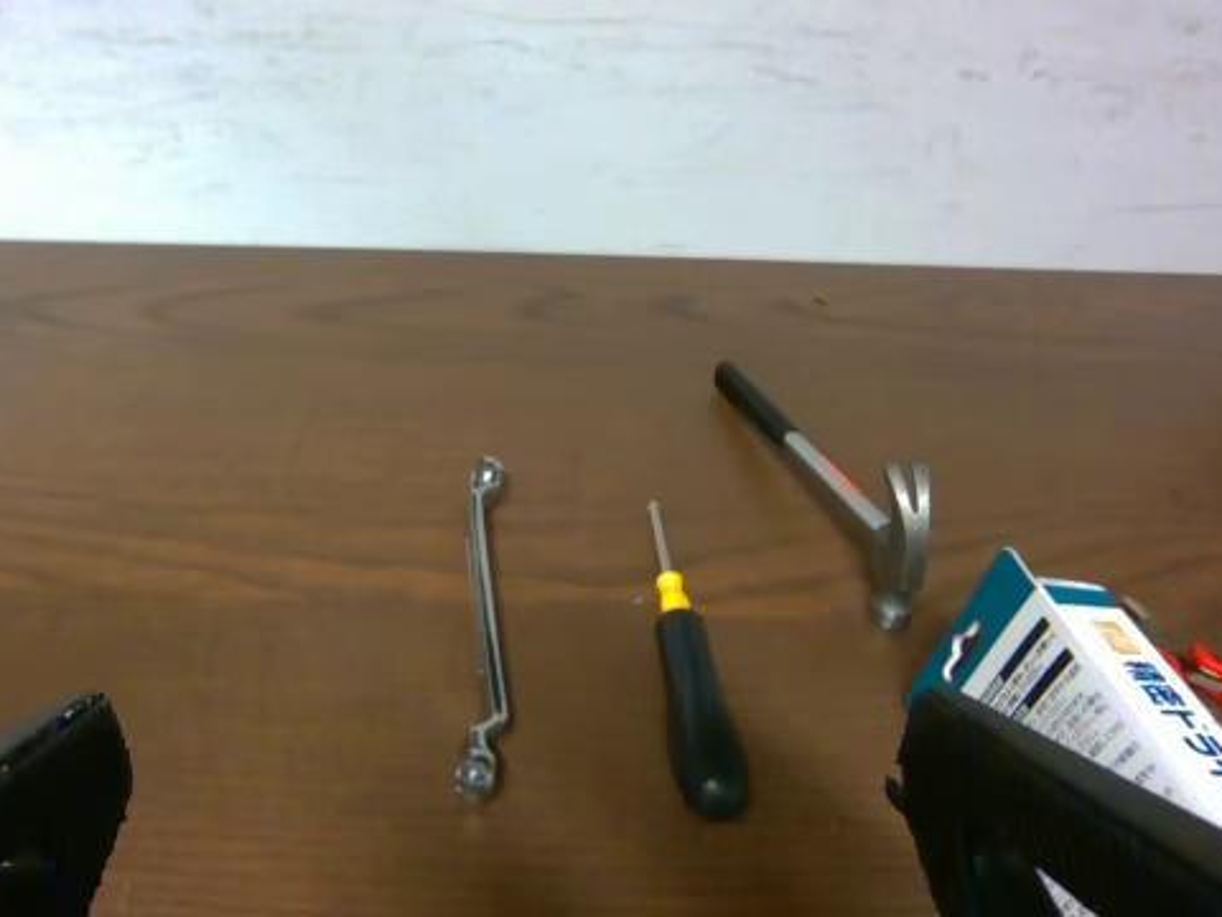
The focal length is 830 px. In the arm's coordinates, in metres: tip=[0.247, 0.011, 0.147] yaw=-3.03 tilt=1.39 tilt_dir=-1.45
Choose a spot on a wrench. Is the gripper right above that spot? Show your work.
Wrench: pixel (492, 625)
Spot straight below the gripper: below the picture
Offset right in the picture ≈ -0.004 m
Offset up in the picture ≈ 0.161 m
Picture right, in the arm's axes = (cos(yaw), sin(yaw)) = (cos(-3.03), sin(-3.03)) = (-0.994, -0.111)
Picture up, in the arm's axes = (-sin(yaw), cos(yaw)) = (0.111, -0.994)
Move = offset right × picture right + offset up × picture up = -0.004 × (-0.994, -0.111) + 0.161 × (0.111, -0.994) = (0.022, -0.160) m
Target = tip + move = (0.247, 0.011) + (0.022, -0.160) = (0.269, -0.149) m
Distance to move = √(0.022² + (-0.160)²) = 0.162 m
Lined up (within 0.02 m)? 0.162 ≥ 0.02, so no
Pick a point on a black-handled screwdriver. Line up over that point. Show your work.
Black-handled screwdriver: pixel (688, 689)
Spot straight below the gripper: below the picture
Offset right in the picture ≈ 0.061 m
Offset up in the picture ≈ 0.122 m
Picture right, in the arm's axes = (cos(yaw), sin(yaw)) = (cos(-3.03), sin(-3.03)) = (-0.994, -0.111)
Picture up, in the arm's axes = (-sin(yaw), cos(yaw)) = (0.111, -0.994)
Move = offset right × picture right + offset up × picture up = 0.061 × (-0.994, -0.111) + 0.122 × (0.111, -0.994) = (-0.047, -0.128) m
Target = tip + move = (0.247, 0.011) + (-0.047, -0.128) = (0.200, -0.117) m
Distance to move = √((-0.047)² + (-0.128)²) = 0.136 m
Lined up already (within 0.02 m)? 0.136 ≥ 0.02, so no
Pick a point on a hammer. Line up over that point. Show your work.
Hammer: pixel (831, 485)
Spot straight below the gripper: below the picture
Offset right in the picture ≈ 0.144 m
Offset up in the picture ≈ 0.235 m
Picture right, in the arm's axes = (cos(yaw), sin(yaw)) = (cos(-3.03), sin(-3.03)) = (-0.994, -0.111)
Picture up, in the arm's axes = (-sin(yaw), cos(yaw)) = (0.111, -0.994)
Move = offset right × picture right + offset up × picture up = 0.144 × (-0.994, -0.111) + 0.235 × (0.111, -0.994) = (-0.117, -0.250) m
Target = tip + move = (0.247, 0.011) + (-0.117, -0.250) = (0.130, -0.239) m
Distance to move = √((-0.117)² + (-0.250)²) = 0.276 m
Lined up already (within 0.02 m)? 0.276 ≥ 0.02, so no
